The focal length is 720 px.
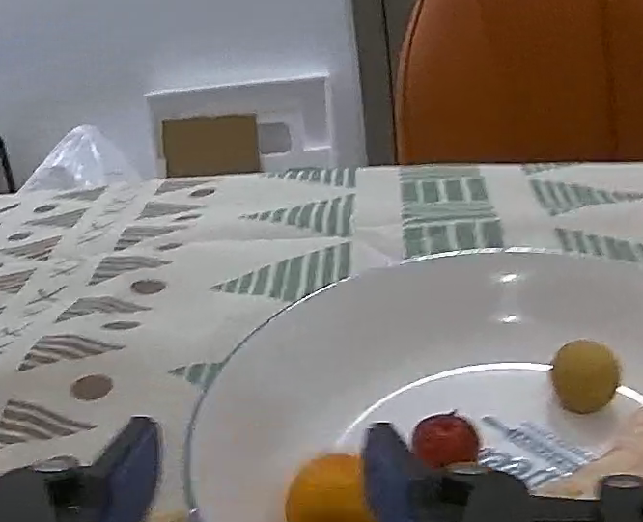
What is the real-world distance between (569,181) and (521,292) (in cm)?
20.0

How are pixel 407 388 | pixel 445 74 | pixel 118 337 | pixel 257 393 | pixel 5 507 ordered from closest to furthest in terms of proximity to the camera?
pixel 5 507 < pixel 257 393 < pixel 407 388 < pixel 118 337 < pixel 445 74

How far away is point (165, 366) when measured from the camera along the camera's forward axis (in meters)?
0.304

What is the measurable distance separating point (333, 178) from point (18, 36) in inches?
61.51

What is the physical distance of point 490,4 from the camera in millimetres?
673

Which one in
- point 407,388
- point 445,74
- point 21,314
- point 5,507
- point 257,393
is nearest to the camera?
point 5,507

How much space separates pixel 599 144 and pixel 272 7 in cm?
110.2

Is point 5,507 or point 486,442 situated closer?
point 5,507

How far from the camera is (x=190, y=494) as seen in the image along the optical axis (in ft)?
0.626

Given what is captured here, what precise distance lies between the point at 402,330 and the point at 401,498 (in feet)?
0.602

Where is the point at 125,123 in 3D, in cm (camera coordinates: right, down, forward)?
(-50.1, -35.9, 179.6)

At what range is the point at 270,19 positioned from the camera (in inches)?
64.33

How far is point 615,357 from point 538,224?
0.536 feet

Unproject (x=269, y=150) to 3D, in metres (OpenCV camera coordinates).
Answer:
(-0.124, -0.271, 1.745)

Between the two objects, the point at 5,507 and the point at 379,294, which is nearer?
the point at 5,507

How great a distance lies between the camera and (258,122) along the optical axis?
5.633 ft

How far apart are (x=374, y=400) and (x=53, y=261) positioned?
25.3 cm

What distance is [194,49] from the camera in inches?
66.62

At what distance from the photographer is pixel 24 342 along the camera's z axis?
33.0cm

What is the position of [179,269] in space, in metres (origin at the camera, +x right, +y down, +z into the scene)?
(-0.078, 0.005, 0.394)

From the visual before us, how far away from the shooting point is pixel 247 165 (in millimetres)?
1742

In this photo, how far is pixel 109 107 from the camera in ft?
5.859

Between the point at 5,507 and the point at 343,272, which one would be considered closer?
the point at 5,507
